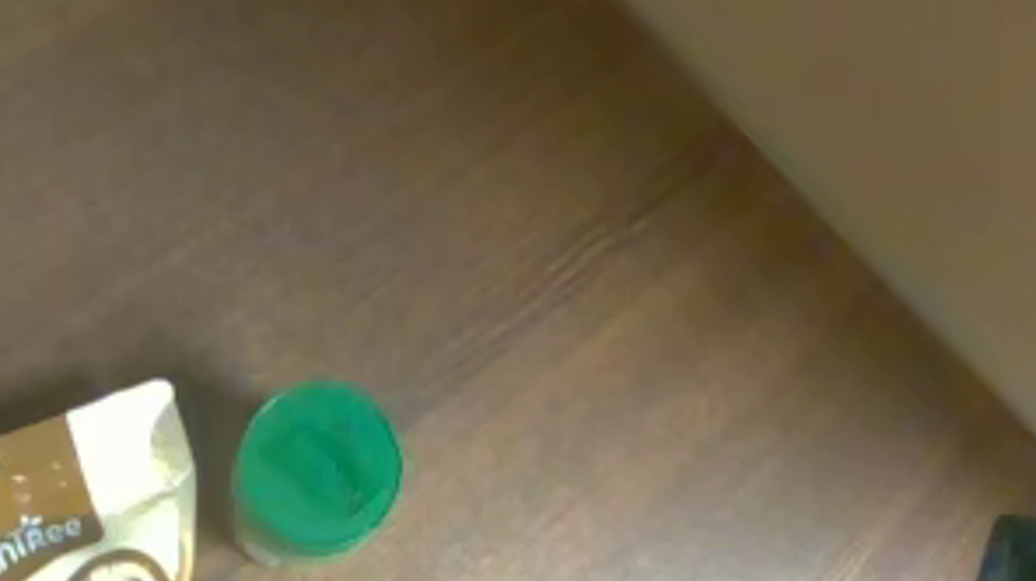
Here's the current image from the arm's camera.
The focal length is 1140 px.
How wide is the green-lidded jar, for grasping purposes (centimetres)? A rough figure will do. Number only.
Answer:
7
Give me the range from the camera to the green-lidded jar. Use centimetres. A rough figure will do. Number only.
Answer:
45
